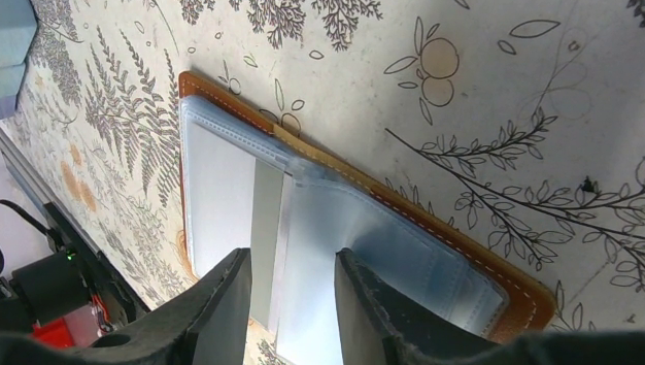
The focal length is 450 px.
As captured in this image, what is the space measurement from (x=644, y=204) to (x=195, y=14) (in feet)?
0.510

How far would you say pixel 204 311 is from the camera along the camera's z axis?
8.6 cm

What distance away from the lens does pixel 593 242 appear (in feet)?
0.328

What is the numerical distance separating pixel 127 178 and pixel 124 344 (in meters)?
0.243

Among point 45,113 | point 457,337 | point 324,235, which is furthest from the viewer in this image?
point 45,113

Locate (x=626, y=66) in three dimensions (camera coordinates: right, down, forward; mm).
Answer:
(56, -21, 86)

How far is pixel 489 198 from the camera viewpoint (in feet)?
0.372

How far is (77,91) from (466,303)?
0.286 meters

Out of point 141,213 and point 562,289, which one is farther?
point 141,213

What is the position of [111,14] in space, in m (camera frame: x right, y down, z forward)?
(-0.107, -0.085, 0.221)

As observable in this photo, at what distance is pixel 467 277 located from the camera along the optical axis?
0.124 meters

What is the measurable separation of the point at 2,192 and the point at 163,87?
598 mm

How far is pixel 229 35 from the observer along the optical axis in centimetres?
16.2

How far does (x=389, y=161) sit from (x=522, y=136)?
38 millimetres

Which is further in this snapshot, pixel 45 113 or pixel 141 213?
pixel 45 113

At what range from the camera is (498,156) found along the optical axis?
10.8cm

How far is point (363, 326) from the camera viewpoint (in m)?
0.090

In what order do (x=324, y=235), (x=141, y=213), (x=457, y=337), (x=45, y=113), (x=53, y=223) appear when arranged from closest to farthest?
(x=457, y=337)
(x=324, y=235)
(x=141, y=213)
(x=45, y=113)
(x=53, y=223)

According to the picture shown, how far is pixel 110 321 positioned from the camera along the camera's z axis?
1.445ft

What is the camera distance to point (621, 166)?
92 mm

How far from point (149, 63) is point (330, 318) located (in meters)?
0.145

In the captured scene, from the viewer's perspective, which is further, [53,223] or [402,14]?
[53,223]

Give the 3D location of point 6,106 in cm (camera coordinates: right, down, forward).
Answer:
(-31.4, -7.6, 42.3)
